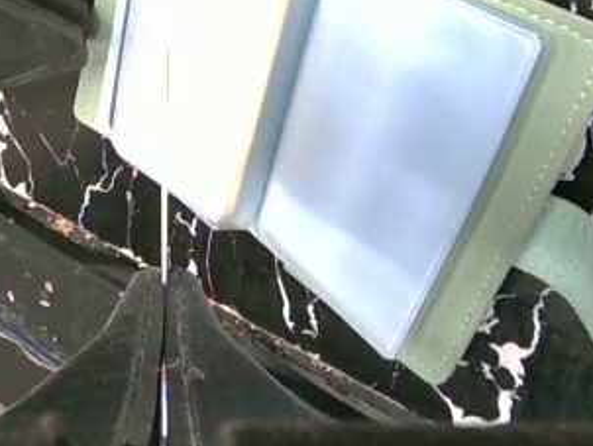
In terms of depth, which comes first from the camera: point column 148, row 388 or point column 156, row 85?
point column 148, row 388
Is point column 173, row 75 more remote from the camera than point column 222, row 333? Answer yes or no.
Yes.
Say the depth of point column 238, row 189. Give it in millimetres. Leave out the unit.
235
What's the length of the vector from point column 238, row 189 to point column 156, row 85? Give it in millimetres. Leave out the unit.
42
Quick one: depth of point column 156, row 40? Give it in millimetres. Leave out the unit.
233
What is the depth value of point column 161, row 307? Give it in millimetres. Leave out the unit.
120
